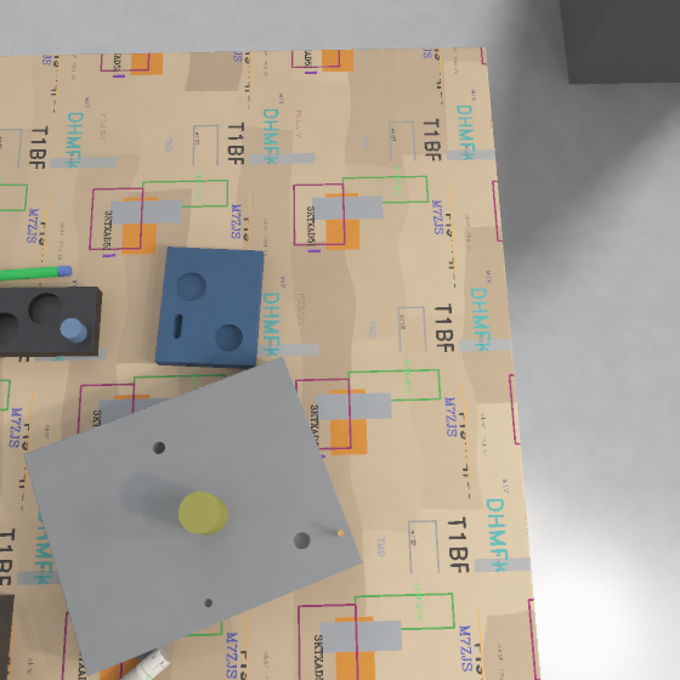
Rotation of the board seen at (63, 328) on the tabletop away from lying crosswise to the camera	1 deg
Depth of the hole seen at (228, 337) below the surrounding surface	8 mm
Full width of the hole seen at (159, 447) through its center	9 mm
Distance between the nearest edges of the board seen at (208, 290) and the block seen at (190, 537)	9 mm
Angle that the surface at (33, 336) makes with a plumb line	90 deg
